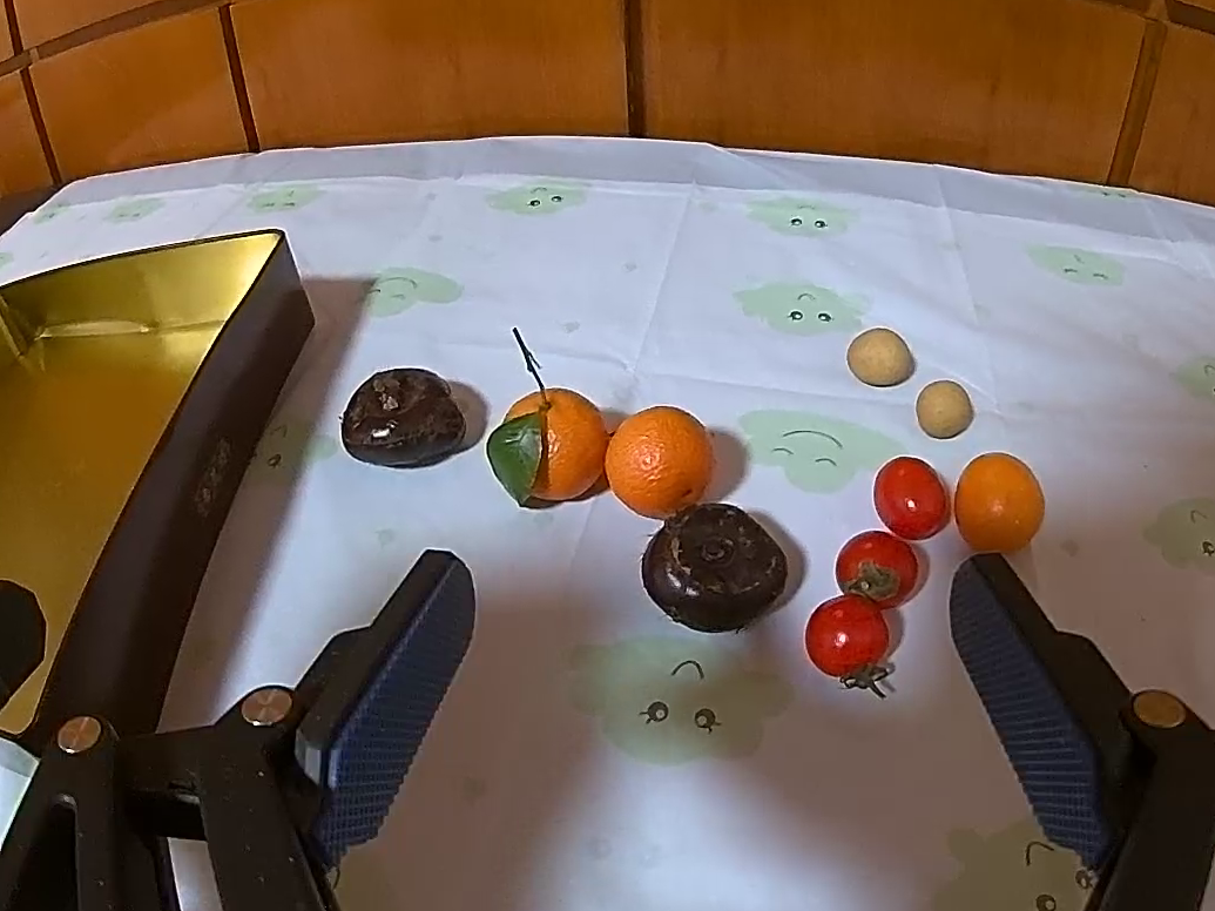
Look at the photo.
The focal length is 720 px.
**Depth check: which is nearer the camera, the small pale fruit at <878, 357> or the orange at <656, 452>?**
the orange

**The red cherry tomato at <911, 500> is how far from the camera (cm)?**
24.7cm

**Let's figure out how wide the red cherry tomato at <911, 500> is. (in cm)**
2.6cm

